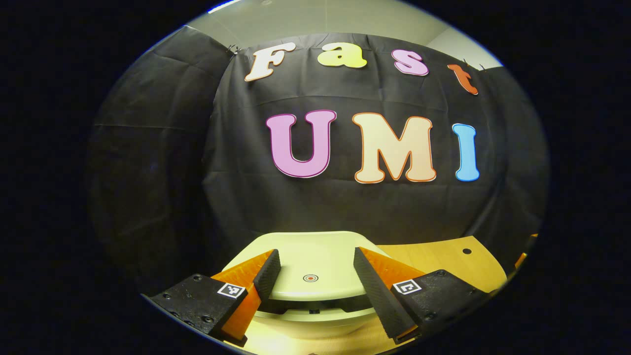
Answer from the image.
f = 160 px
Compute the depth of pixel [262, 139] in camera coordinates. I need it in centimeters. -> Maybe 61.5 centimeters.
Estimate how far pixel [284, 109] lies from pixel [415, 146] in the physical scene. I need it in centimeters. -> Somewhere around 53.9 centimeters.
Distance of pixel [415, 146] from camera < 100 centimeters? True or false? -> True
